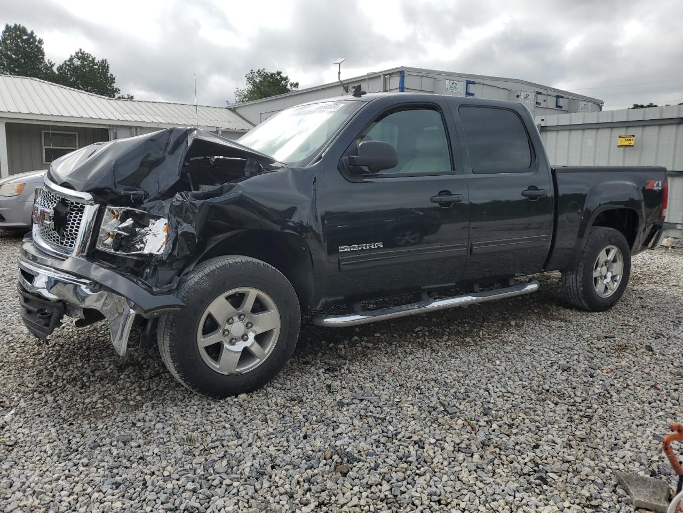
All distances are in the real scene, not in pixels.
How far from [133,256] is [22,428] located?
3.56ft

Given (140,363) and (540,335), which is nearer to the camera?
(140,363)

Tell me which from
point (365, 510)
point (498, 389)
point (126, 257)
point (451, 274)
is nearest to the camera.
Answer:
point (365, 510)

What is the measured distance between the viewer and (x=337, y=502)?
7.41ft

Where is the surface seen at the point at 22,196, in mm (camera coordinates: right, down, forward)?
(-5010, -933, 8125)

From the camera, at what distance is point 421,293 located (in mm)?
4035

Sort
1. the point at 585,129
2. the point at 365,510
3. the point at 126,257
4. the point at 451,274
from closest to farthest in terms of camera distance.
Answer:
the point at 365,510
the point at 126,257
the point at 451,274
the point at 585,129

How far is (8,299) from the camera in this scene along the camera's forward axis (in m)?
5.21

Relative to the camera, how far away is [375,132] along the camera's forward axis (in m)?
3.72

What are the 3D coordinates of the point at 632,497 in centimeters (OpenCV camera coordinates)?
(130, 107, 231)

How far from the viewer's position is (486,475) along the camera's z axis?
8.10 feet

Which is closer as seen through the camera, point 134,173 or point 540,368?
point 134,173

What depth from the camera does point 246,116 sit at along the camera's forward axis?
21484 millimetres

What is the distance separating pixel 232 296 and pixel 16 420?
52.7 inches

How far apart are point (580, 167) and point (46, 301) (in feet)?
14.5

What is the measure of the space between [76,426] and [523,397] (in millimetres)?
2637

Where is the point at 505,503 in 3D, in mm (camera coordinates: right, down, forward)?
(719, 1083, 2277)

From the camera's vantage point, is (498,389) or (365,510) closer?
(365,510)

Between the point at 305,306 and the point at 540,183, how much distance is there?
2.36 m

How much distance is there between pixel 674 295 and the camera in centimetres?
597

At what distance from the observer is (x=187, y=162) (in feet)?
9.88

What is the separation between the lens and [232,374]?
3078mm

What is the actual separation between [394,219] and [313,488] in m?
1.89
